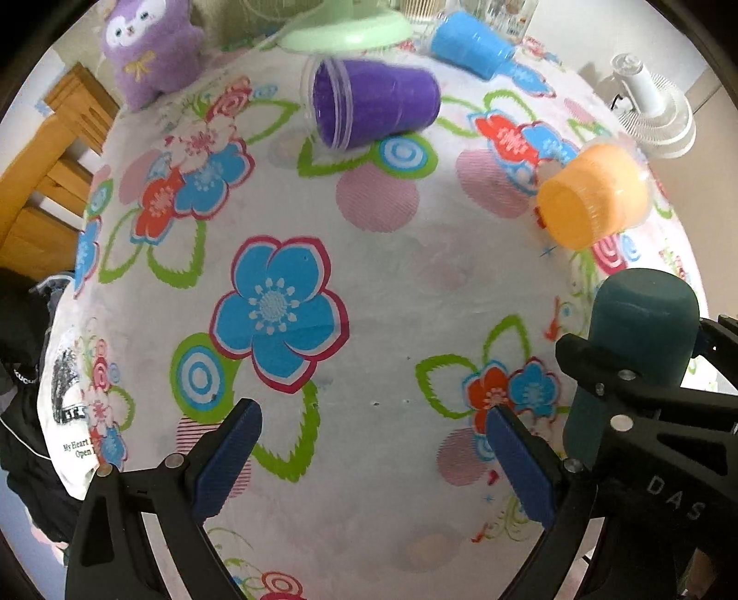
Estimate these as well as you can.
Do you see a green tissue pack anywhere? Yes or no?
No.
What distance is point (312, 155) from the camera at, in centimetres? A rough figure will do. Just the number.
18
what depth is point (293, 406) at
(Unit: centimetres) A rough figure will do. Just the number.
15
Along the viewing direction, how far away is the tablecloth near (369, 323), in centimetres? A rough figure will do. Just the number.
16
